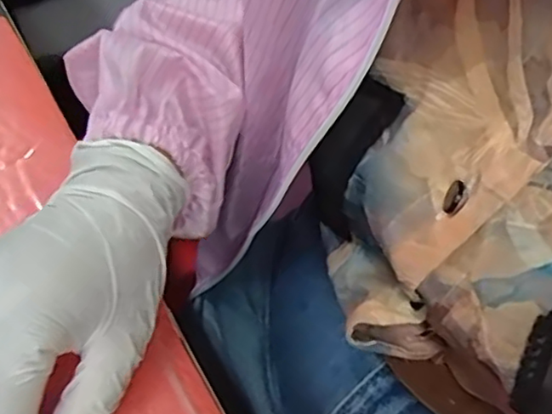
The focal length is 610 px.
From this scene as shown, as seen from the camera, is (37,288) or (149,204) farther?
(149,204)

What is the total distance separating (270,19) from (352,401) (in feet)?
0.617

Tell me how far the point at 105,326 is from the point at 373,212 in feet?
0.353

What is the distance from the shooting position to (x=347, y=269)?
0.284 m

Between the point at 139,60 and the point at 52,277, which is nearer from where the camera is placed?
the point at 52,277

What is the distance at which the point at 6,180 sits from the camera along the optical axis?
1.053 feet

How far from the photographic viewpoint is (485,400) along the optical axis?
0.264 m

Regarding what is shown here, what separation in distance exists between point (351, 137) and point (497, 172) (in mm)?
61

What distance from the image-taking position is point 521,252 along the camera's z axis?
18.4 cm

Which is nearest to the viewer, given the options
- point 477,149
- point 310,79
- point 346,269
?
point 477,149

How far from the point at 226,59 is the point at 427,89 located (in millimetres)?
133

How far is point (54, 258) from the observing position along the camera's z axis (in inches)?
8.72

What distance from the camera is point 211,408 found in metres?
0.255

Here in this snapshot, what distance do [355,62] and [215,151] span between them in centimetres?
9.1

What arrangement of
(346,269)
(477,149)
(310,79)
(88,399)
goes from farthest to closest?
(346,269)
(310,79)
(88,399)
(477,149)

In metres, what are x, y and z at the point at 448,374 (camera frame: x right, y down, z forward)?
(0.072, 0.071, 0.272)

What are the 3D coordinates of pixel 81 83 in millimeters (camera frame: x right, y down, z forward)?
(-108, -68, 327)

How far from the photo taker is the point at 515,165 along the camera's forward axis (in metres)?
0.183

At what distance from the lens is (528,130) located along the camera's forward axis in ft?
0.615

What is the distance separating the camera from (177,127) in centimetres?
27.5

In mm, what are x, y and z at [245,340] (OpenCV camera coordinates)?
(-21, 88, 402)

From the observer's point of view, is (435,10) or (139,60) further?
(139,60)
